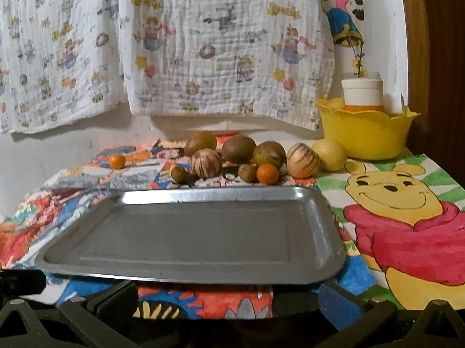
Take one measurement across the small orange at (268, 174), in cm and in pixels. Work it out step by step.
Physical size ≈ 3.4 cm
Edges: (256, 174), (279, 174)
Size in the image = 279 - 256 = 23 px
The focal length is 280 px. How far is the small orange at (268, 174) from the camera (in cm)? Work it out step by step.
Depth = focal length × physical size / size in the image = 280 × 3.4 / 23 = 41.4 cm
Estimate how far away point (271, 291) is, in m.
0.204
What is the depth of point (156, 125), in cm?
62.4
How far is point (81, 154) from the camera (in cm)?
70.1
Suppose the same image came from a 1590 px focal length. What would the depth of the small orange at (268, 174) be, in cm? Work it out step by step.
Depth = focal length × physical size / size in the image = 1590 × 3.4 / 23 = 235.0 cm
